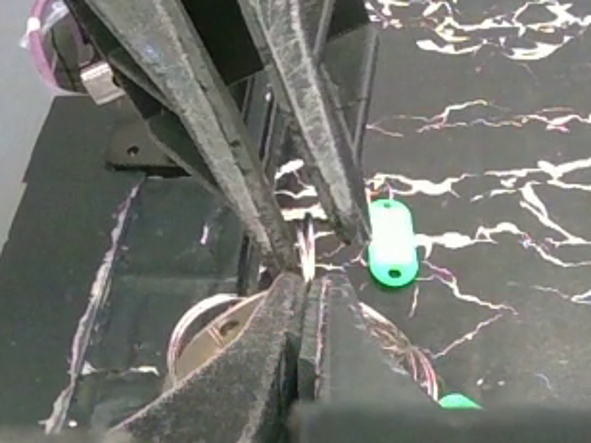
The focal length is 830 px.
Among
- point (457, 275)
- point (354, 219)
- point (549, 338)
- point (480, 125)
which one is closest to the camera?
point (354, 219)

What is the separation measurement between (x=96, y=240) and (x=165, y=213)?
1.40 inches

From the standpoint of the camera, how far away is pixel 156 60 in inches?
6.33

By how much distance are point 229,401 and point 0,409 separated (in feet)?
1.01

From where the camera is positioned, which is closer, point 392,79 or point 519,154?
point 519,154

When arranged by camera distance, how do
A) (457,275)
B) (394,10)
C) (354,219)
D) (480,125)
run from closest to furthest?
(354,219) < (457,275) < (480,125) < (394,10)

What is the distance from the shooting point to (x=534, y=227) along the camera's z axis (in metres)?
0.39

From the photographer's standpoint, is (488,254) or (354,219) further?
(488,254)

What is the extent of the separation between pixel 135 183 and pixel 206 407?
359mm

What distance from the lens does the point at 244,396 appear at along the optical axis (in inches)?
3.51

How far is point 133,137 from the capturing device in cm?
45.0

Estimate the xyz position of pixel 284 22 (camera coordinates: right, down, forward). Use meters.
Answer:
(-0.002, -0.038, 0.157)

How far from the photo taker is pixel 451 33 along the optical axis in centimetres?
48.0

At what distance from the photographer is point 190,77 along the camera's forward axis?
0.523ft

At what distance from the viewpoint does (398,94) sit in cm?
45.4

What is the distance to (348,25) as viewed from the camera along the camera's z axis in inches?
8.23

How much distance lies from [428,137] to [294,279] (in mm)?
306

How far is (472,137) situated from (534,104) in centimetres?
4.1

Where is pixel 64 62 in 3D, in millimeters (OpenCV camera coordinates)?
(-136, -95, 499)

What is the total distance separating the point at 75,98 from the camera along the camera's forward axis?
1.569 ft

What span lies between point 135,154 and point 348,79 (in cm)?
26.2

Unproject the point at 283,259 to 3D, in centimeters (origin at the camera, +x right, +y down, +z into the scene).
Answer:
(-0.2, 0.7, 15.7)

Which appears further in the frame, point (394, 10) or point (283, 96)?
point (394, 10)
